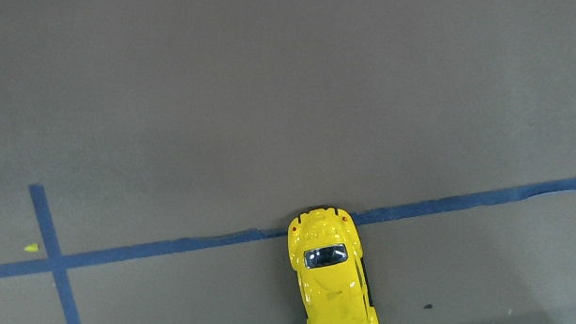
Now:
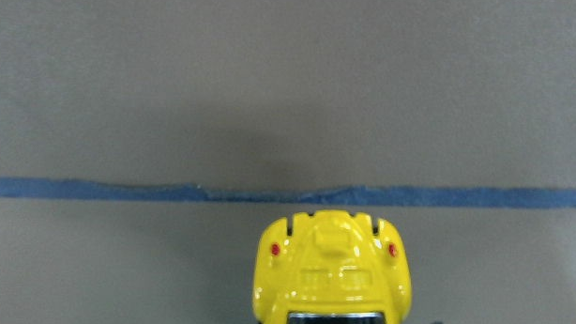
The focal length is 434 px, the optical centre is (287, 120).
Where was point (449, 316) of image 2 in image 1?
[435, 299]
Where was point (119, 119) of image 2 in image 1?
[209, 195]
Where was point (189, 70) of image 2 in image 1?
[246, 160]
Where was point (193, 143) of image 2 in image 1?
[252, 202]
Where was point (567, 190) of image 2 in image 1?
[475, 194]
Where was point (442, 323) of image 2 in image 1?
[431, 305]
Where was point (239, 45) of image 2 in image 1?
[271, 141]
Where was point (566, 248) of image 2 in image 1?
[490, 233]
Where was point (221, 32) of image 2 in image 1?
[261, 136]
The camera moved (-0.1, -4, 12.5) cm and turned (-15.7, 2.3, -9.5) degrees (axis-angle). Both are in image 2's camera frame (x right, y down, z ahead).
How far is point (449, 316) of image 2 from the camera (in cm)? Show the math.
Match in image 1: (435, 299)
Lens distortion: small
With the camera's turn undone = (435, 299) rotated by (15.7, -2.3, 9.5) degrees = (386, 189)
Parallax in y = 189 − 316 = -127 px
Pixels from centre = 189 − 120 = 69 px
Depth = (focal length × move down − pixels from centre × move ahead) / parallax = (434 × (-4) − 69 × 12.5) / (-127) = (-1736 − 862.5) / (-127) = -2598.5 / (-127) = 20.5 cm
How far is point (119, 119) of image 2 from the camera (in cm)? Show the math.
Match in image 1: (209, 195)
Lens distortion: small
With the camera's turn undone = (209, 195) rotated by (15.7, -2.3, 9.5) degrees = (190, 60)
Parallax in x = 190 − 119 = 71 px
Pixels from centre = 190 − 287 = -97 px
Depth = (focal length × move right − pixels from centre × move ahead) / parallax = (434 × (-0.1) − (-97) × 12.5) / 71 = (-43.4 − (-1212.5)) / 71 = 1169.1 / 71 = 16.5 cm
